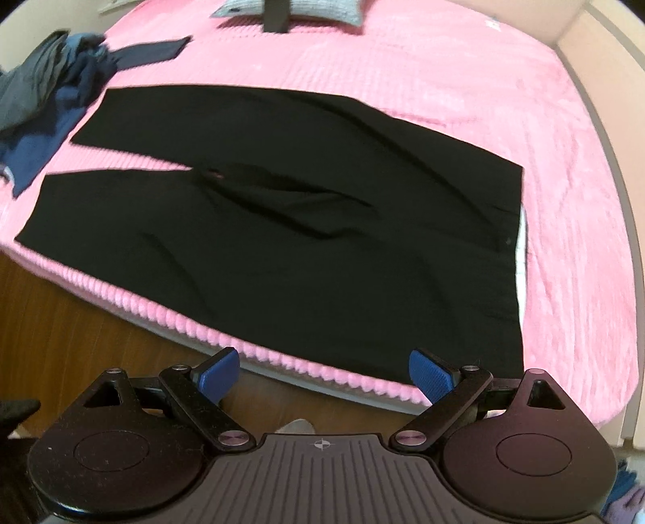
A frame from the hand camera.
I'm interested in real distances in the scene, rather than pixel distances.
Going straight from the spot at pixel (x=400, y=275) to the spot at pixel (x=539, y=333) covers 0.254 metres.
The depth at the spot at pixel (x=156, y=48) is 0.581 metres.
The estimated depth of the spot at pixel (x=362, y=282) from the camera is 0.373 metres.
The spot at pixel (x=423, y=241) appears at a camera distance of 0.389 metres.
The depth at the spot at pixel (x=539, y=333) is 0.368 metres.
